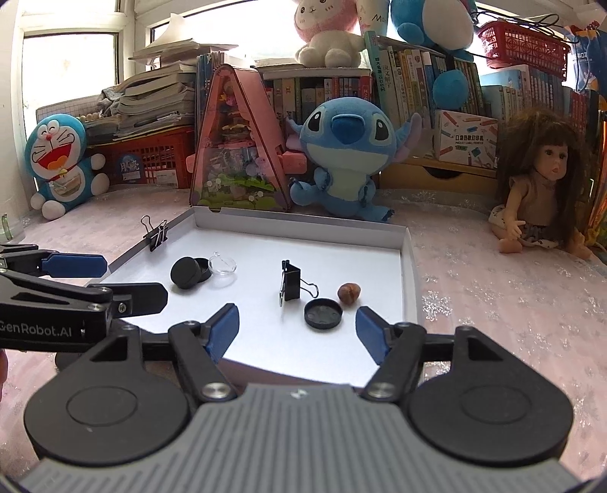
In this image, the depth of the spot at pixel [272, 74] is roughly 476 millimetres.
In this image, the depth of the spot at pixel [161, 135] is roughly 521 millimetres.
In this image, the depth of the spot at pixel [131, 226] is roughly 421 millimetres.
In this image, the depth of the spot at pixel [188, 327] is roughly 89 millimetres.
